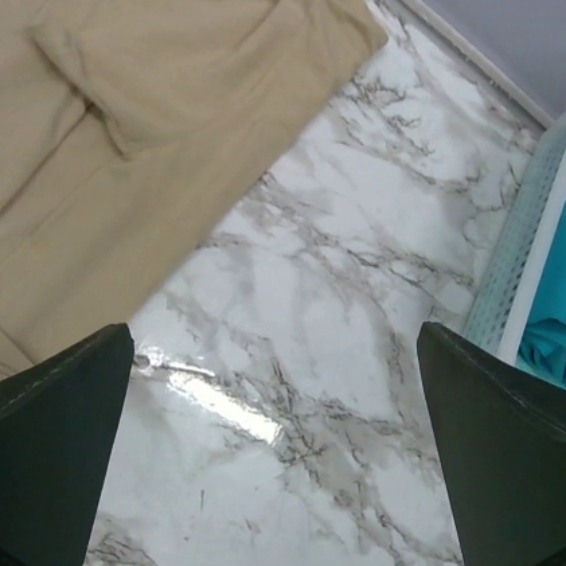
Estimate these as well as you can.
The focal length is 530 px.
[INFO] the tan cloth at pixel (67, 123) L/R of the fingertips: Left
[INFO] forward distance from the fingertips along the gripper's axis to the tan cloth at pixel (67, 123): 22.7 centimeters
